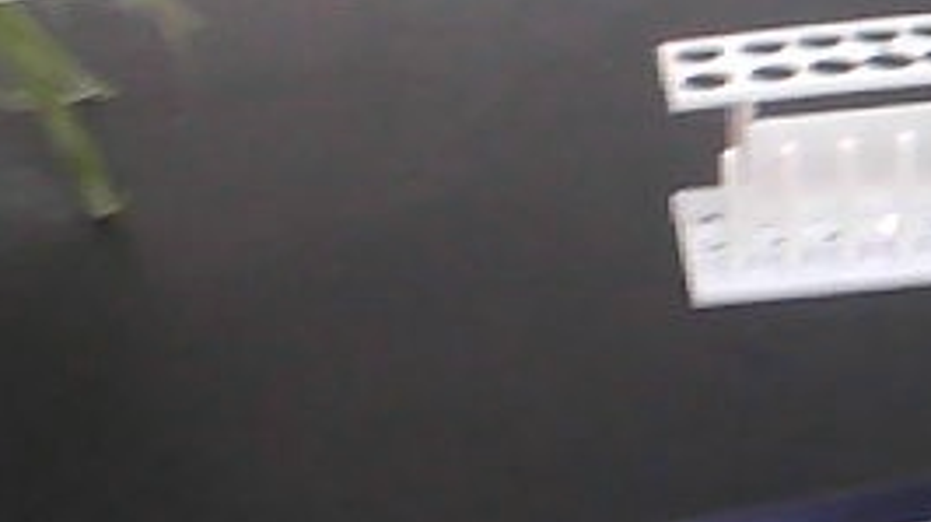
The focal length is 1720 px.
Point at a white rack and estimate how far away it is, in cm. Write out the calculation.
Pixel: (897, 190)
Opposite edges: (894, 19), (921, 281)
Size in the image = √((921 - 894)² + (281 - 19)²) = 263 px
True size ≈ 13.1 cm
Depth = focal length · true size / size in the image = 1720 · 13.1 / 263 = 85.7 cm
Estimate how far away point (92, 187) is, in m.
0.953
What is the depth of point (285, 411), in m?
0.763
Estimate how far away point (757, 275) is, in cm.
82.6
